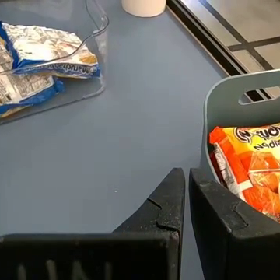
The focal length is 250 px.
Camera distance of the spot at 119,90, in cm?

approximately 39.7 centimetres

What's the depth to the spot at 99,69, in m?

approximately 0.401 metres

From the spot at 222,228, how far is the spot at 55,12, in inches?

approximately 22.1 inches

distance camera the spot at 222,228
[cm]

approximately 6.1 centimetres

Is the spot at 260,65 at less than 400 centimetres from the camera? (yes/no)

yes

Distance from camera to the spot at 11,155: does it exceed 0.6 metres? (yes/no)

no

